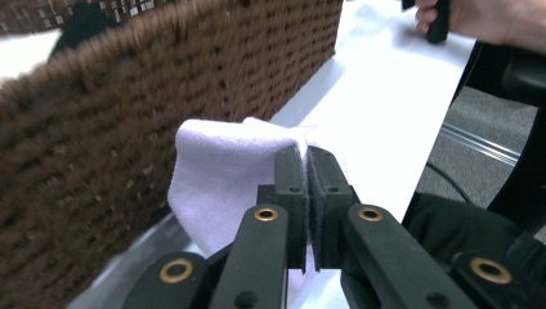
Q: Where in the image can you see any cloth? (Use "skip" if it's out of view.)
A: (220, 174)
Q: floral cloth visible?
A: No.
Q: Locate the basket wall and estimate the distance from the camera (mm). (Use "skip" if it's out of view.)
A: (130, 116), 128 millimetres
